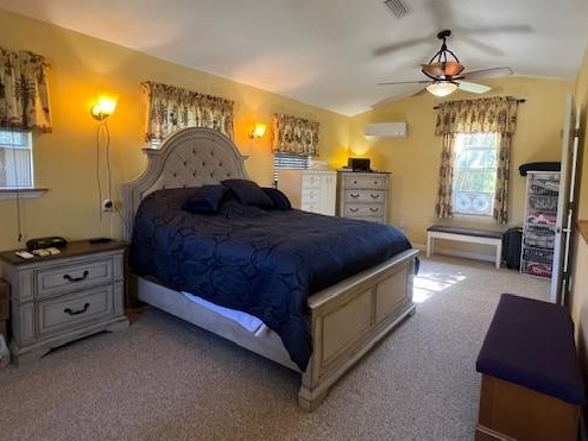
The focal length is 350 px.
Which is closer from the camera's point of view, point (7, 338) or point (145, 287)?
point (7, 338)

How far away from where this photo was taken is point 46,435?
1947mm

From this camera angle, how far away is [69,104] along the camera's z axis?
118 inches

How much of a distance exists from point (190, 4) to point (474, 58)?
3332mm

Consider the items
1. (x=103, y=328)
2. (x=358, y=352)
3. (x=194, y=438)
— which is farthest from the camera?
(x=103, y=328)

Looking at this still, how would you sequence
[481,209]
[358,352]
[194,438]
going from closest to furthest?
[194,438] → [358,352] → [481,209]

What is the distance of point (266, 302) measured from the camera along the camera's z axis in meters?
2.13

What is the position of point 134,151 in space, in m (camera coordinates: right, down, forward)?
(-1.49, -0.66, 3.47)

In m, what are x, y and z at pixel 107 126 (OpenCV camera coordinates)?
(-1.64, -0.84, 3.26)

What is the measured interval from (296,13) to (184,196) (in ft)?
6.46

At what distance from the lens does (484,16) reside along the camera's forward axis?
2.84 meters

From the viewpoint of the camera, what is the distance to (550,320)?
2014 millimetres

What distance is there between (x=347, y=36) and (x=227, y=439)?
135 inches

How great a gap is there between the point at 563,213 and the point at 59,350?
4006mm

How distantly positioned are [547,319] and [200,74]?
384cm

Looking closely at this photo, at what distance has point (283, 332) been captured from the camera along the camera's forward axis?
204 centimetres

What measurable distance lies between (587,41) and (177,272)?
4.12 meters

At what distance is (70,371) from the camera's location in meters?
2.51

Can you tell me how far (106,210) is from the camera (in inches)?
131

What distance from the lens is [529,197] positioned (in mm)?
4464

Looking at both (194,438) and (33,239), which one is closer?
(194,438)

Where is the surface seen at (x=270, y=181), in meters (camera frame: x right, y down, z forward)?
(-0.31, -0.55, 4.94)

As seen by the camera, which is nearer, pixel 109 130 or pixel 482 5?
pixel 482 5
